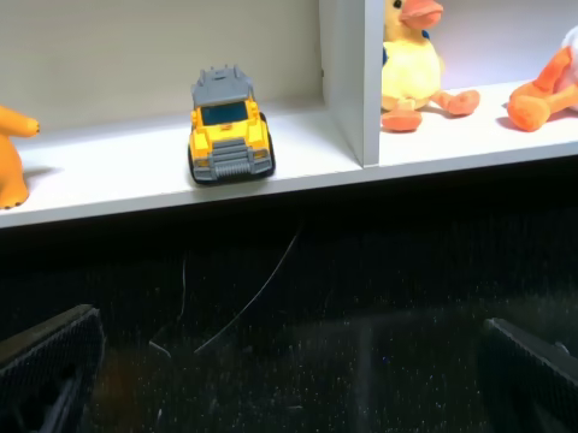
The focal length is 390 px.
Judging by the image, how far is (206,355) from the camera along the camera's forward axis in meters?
0.279

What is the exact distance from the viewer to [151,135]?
0.398m

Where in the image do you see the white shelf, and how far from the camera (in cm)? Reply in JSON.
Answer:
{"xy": [133, 162], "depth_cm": 34.4}

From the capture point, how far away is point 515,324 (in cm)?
28.2

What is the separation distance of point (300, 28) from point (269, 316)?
301 millimetres

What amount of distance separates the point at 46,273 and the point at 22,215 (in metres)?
0.107

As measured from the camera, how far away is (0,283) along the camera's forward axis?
370 millimetres

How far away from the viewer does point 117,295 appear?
0.340 metres

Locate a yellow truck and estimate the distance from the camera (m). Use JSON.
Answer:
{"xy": [230, 130], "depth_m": 0.273}

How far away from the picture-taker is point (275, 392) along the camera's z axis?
0.821 ft

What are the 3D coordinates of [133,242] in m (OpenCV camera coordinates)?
(-0.167, 0.028, 0.409)

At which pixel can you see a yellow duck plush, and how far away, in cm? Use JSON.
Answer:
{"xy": [412, 66], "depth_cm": 34.6}

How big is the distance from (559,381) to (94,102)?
480 millimetres

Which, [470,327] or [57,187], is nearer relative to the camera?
[470,327]

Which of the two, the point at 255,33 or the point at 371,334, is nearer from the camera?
the point at 371,334

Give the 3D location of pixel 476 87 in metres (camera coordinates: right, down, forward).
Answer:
(0.204, -0.142, 0.437)

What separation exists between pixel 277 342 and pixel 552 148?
25.6cm

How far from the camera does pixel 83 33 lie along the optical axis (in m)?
0.393

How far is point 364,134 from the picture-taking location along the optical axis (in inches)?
11.46

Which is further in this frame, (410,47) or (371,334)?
(410,47)
